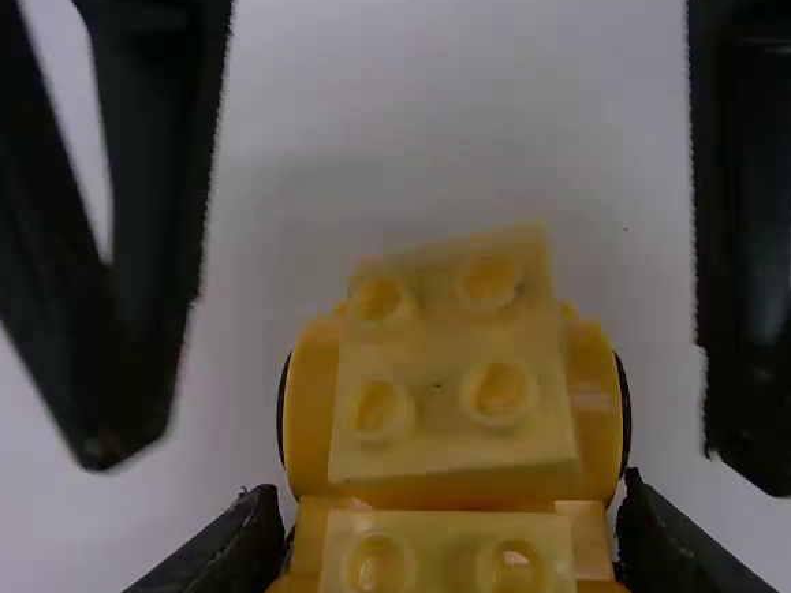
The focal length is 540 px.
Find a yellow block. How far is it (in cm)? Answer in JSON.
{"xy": [409, 578], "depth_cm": 6.2}
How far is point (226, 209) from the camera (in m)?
0.152
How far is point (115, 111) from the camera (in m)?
0.071
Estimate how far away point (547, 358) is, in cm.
6.7
